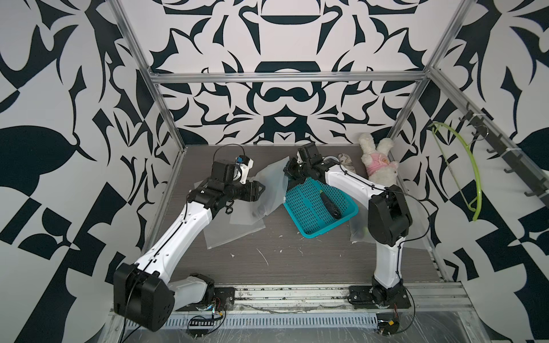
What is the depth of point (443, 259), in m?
0.874
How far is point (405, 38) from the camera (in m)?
0.838
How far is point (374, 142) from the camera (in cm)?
110.3
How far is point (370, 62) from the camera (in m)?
0.919
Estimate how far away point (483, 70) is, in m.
0.705
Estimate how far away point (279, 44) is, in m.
0.855
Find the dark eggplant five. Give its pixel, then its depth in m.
(334, 209), 0.931 m
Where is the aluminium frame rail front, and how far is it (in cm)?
(451, 300), 76.4 cm
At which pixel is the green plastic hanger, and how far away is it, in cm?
(476, 205), 67.9 cm
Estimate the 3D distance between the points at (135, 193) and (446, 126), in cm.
123.7
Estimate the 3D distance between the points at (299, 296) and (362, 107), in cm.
89.5
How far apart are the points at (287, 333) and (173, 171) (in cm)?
91.3
